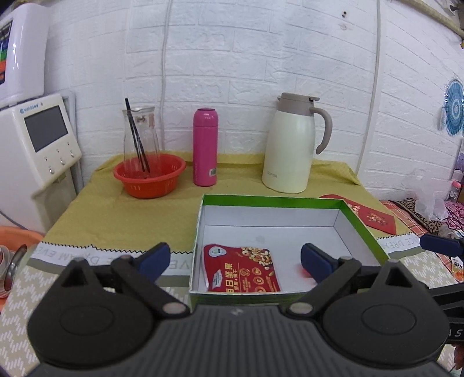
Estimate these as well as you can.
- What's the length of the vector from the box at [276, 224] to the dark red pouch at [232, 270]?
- Best guess: 15.9 cm.
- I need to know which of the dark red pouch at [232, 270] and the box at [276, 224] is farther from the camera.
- Looks like the box.
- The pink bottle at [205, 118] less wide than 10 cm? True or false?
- True
